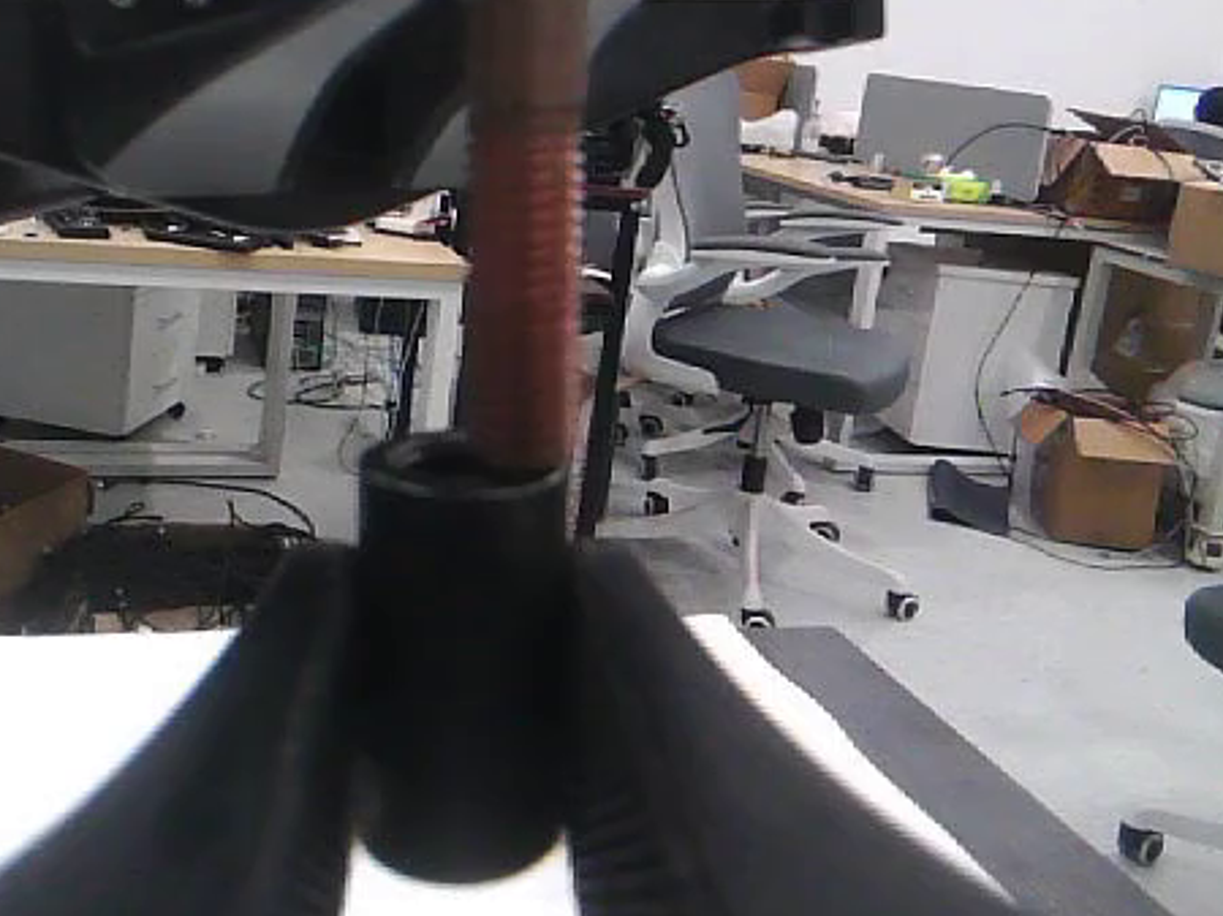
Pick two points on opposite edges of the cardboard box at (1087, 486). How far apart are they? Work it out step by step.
Actual size ~ 30.7 cm
Edges: (1075, 541), (1103, 419)
Apparent size = sqrt((1103 - 1075)**2 + (541 - 419)**2) = 125 px
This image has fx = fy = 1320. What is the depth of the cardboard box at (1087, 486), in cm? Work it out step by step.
Distance from the camera = focal length * actual size / apparent size = 1320 * 30.7 / 125 = 324.2 cm
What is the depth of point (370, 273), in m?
1.854
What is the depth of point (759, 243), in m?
2.733
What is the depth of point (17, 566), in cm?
207.6
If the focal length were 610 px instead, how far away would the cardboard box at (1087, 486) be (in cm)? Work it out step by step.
Distance from the camera = focal length * actual size / apparent size = 610 * 30.7 / 125 = 149.8 cm
